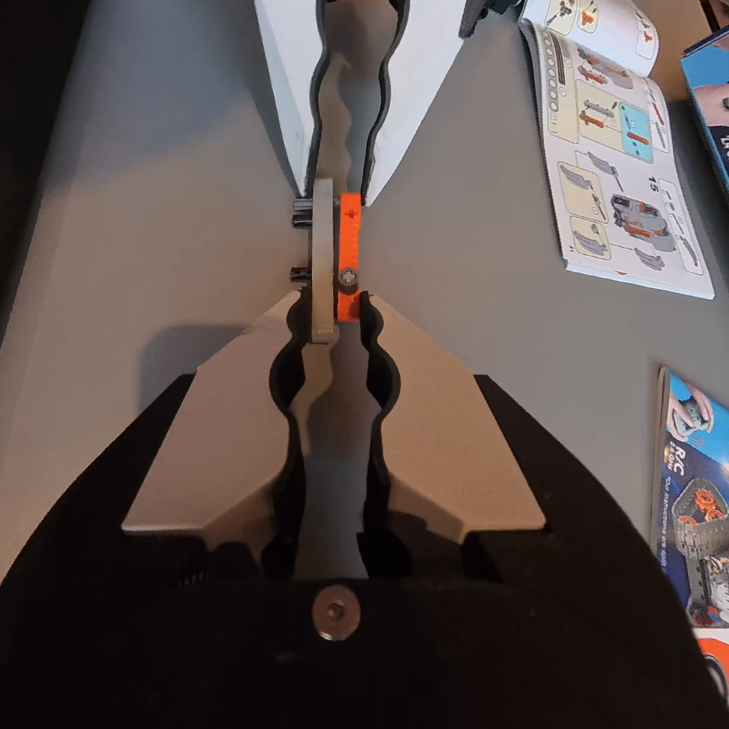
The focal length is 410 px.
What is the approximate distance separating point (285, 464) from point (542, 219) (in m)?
0.21

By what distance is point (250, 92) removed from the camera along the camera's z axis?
165 millimetres

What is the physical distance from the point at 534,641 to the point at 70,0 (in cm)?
22.1

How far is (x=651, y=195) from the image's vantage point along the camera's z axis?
27.0 cm

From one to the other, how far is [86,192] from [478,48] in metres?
0.24

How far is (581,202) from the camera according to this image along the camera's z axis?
0.24 m

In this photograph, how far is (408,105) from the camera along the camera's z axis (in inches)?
5.42

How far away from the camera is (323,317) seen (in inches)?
5.68

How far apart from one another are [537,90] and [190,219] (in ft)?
0.76

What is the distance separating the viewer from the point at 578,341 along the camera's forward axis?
21.2 cm

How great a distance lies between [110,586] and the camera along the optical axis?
0.189ft

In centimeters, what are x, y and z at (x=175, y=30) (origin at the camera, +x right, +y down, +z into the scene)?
(-8.1, -14.4, 15.6)

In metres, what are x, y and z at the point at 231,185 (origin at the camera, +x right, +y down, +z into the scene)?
(-0.054, -0.073, 0.153)

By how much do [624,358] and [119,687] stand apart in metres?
0.24

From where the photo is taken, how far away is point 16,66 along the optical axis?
0.11 meters

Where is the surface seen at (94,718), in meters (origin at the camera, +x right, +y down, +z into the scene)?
(-0.028, 0.036, 0.044)

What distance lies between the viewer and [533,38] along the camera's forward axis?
251mm
